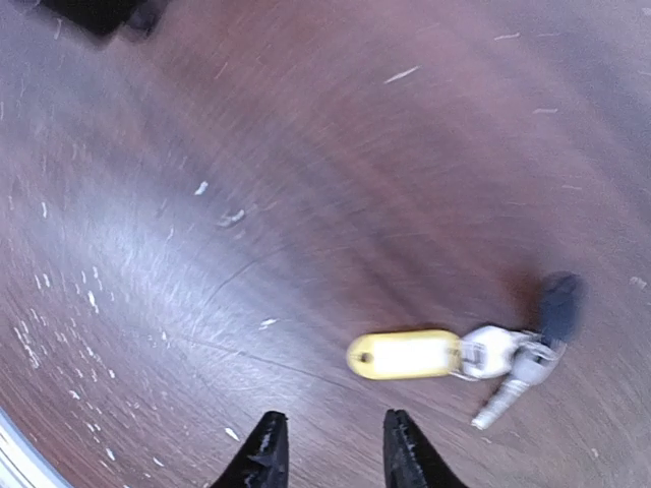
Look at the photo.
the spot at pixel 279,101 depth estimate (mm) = 139
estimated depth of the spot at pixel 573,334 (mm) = 140
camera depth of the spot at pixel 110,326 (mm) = 156
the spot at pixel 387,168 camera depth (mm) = 139
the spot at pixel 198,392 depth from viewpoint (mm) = 155
